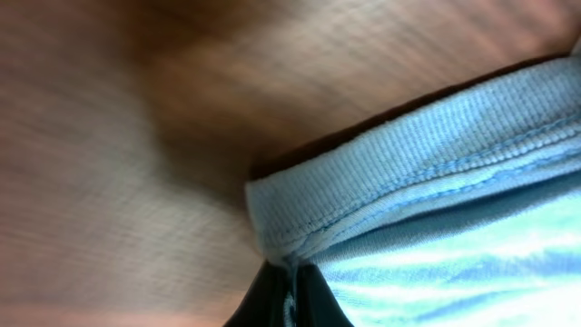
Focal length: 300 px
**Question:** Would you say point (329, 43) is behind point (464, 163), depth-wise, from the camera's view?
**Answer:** No.

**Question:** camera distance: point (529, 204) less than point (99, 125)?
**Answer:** No.

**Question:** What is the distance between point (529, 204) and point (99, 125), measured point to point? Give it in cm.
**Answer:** 12.6

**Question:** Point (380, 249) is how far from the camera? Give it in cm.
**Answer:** 9.5

